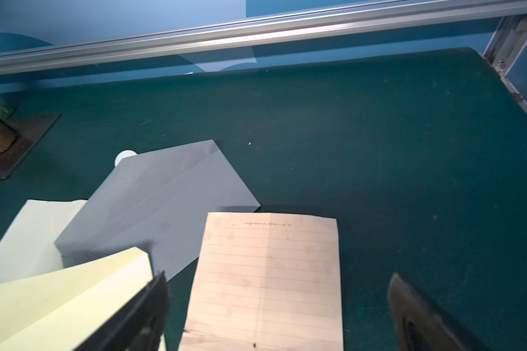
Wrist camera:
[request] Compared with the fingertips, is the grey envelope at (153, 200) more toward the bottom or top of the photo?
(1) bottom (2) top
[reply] 2
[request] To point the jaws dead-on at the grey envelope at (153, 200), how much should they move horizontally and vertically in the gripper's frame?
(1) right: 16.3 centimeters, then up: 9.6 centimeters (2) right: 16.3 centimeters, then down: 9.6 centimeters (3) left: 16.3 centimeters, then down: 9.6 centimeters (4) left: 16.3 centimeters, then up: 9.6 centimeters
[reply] 3
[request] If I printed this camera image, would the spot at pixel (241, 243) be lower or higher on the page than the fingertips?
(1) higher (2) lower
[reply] 1
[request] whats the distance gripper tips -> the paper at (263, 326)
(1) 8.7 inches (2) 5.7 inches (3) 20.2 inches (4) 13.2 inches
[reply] 2
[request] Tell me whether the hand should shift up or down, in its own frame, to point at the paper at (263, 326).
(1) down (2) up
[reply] 1
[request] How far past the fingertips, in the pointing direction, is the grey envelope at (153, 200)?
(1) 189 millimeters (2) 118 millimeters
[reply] 1
